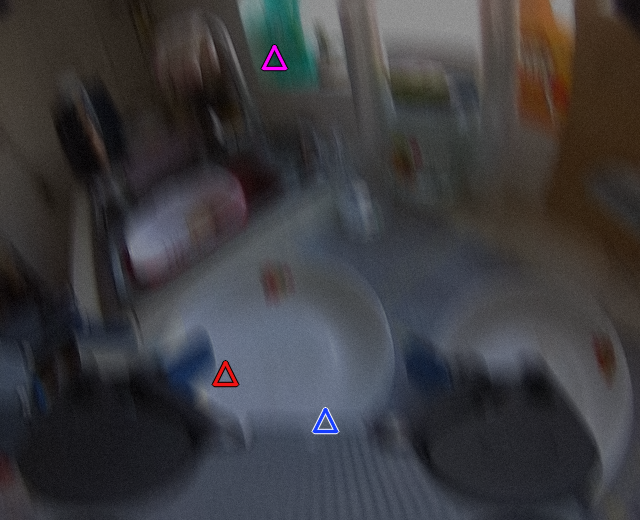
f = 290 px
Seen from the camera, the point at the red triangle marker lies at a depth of 22.3 centimetres.
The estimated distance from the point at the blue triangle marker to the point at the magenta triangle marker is 68.7 centimetres.
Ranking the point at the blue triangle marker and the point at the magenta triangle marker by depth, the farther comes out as the point at the magenta triangle marker.
